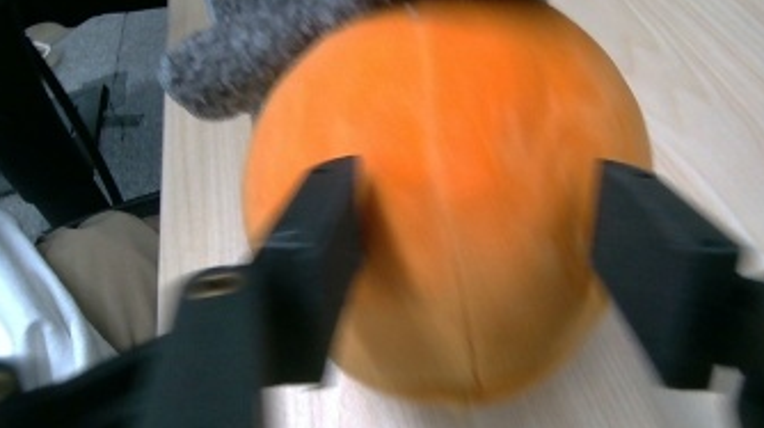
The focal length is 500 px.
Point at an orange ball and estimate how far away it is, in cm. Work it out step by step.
Position in the image: (463, 90)
Edges: (344, 27), (572, 351)
Span in pixels = √((572 − 344)² + (351 − 27)²) = 396 px
True span ≈ 9.9 cm
Distance = focal length × true span ÷ span in pixels = 500 × 9.9 ÷ 396 = 12.5 cm
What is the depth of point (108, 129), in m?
1.237
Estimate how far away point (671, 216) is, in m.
0.075
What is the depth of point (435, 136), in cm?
11.6
